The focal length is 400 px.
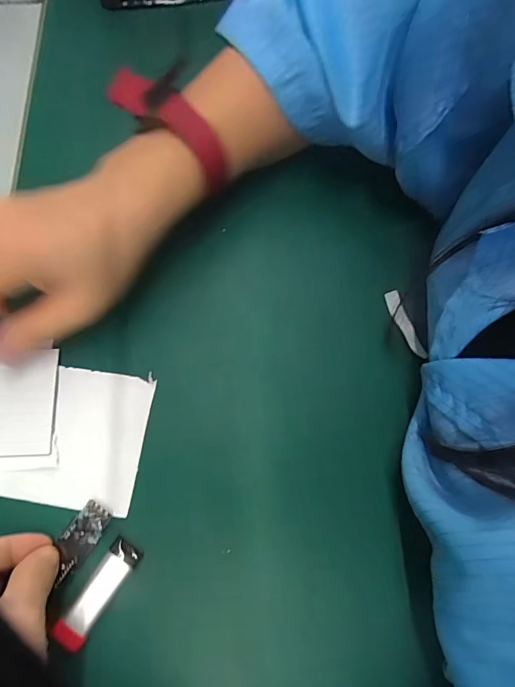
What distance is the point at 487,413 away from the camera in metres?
0.186

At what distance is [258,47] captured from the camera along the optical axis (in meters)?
0.253

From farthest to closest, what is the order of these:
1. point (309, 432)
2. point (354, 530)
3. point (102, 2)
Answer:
point (102, 2) → point (309, 432) → point (354, 530)

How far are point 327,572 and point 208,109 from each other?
0.923 ft

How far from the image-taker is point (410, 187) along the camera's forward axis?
0.928 feet

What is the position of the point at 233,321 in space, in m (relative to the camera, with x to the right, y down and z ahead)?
(-0.019, -0.010, 0.288)

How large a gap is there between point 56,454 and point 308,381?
177mm

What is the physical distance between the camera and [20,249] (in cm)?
18.2

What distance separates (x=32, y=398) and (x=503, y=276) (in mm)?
249

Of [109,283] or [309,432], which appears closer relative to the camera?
[109,283]

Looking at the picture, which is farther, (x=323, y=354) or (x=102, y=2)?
(x=102, y=2)

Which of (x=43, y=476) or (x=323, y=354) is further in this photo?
(x=323, y=354)

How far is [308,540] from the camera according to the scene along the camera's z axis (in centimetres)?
25.5

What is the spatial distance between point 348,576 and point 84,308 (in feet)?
0.741

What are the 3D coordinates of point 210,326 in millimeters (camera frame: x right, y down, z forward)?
(-35, -7, 285)

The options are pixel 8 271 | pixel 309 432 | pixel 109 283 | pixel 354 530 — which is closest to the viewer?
pixel 8 271

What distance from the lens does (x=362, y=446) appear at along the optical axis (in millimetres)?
282

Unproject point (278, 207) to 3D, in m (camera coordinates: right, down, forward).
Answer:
(0.011, -0.084, 0.291)

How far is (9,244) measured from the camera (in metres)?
0.180

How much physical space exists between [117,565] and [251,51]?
0.286 m

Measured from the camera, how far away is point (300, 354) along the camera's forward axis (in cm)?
29.3

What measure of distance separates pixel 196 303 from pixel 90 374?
0.088 metres

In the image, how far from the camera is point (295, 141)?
11.00 inches
